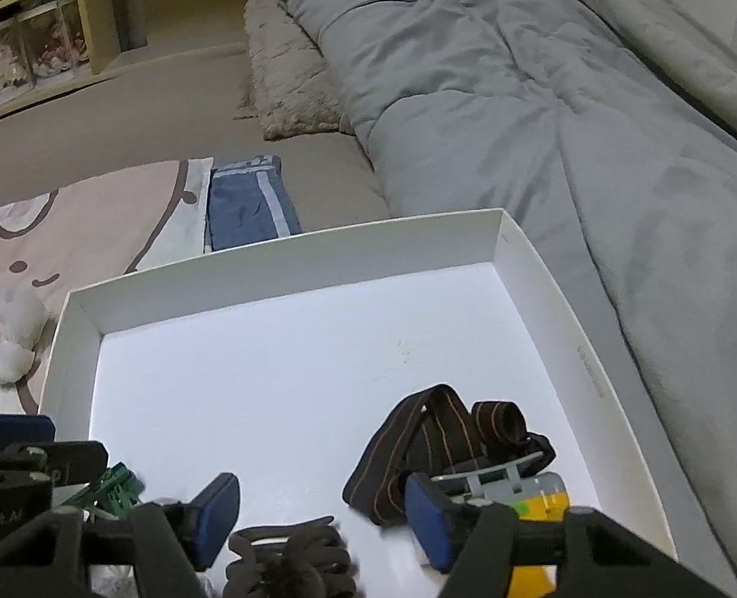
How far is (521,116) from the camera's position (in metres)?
0.399

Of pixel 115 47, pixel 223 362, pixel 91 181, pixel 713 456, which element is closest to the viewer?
pixel 713 456

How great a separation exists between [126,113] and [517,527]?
2.790 ft

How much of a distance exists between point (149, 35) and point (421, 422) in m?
1.254

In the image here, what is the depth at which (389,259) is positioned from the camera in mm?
327

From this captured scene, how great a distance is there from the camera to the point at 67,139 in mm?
639

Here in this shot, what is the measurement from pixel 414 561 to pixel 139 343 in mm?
236

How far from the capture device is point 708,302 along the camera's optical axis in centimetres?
20.2

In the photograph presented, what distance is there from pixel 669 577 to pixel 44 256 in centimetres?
52.2

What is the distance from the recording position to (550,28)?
1.522ft

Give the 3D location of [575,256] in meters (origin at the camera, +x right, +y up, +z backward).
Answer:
(0.136, 0.031, -0.286)

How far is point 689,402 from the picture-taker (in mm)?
189

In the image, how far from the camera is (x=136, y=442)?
250 mm

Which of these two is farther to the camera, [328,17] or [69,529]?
[328,17]

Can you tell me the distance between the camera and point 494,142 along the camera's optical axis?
384mm

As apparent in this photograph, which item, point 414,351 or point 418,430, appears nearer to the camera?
point 418,430

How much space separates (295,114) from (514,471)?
569 mm

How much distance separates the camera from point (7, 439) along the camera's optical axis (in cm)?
14.4

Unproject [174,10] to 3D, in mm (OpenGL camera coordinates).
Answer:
(-478, 786, -974)

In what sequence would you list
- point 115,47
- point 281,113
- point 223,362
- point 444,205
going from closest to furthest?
point 223,362 → point 444,205 → point 281,113 → point 115,47

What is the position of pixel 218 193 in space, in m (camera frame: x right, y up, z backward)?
(-0.154, 0.115, -0.463)

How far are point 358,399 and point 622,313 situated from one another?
0.167 metres

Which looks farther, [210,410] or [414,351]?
[414,351]
